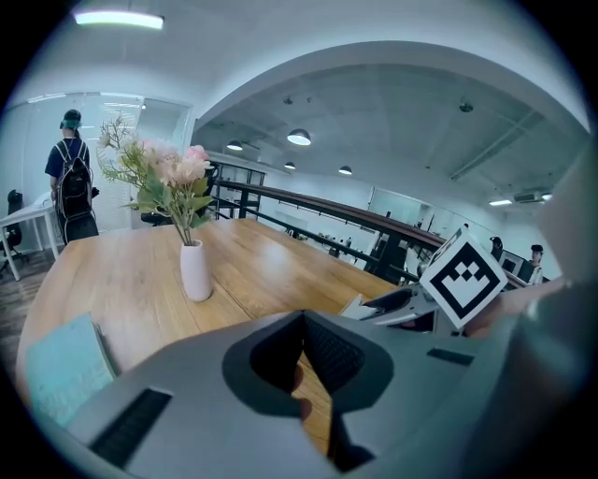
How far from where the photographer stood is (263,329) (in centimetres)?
7.4

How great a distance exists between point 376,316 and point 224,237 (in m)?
0.590

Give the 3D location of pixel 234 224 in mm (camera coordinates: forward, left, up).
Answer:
(742, 362, 90)

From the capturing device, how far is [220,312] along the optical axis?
236 millimetres

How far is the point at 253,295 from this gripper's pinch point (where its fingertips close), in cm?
23.9

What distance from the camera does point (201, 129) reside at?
3299 millimetres

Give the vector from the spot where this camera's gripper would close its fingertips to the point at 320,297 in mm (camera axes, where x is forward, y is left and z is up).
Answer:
(241, -47, -99)

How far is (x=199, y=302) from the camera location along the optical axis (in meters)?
0.239

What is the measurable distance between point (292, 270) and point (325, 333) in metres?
0.373

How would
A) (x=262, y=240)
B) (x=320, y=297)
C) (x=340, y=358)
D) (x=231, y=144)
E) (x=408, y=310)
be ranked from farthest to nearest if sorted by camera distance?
(x=231, y=144) → (x=262, y=240) → (x=320, y=297) → (x=408, y=310) → (x=340, y=358)

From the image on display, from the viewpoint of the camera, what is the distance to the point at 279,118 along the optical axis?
325.9cm

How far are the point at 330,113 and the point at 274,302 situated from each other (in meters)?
4.080

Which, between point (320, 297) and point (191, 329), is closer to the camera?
point (191, 329)

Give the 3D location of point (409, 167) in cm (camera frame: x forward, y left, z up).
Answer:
(327.5, -329.4, 215.0)

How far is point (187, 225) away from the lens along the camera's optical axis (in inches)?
7.84

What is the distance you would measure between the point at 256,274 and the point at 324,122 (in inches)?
169.19

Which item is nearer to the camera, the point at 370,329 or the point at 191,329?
the point at 370,329

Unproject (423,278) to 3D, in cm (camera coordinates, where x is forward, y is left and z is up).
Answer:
(11.3, -12.7, -3.9)

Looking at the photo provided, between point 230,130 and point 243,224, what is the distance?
5309mm

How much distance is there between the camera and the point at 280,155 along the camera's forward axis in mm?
5288

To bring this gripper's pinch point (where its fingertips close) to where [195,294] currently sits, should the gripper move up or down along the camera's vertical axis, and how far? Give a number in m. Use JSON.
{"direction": "down", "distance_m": 0.053}

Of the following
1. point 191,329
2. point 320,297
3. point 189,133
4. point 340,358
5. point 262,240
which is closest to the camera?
point 340,358

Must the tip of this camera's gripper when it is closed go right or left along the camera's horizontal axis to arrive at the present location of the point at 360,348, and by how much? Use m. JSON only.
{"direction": "right", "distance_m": 0.020}

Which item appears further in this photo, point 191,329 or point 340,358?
point 191,329

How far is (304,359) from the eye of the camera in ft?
0.628

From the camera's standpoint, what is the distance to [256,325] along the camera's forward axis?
0.259ft

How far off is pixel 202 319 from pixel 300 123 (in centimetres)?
470.0
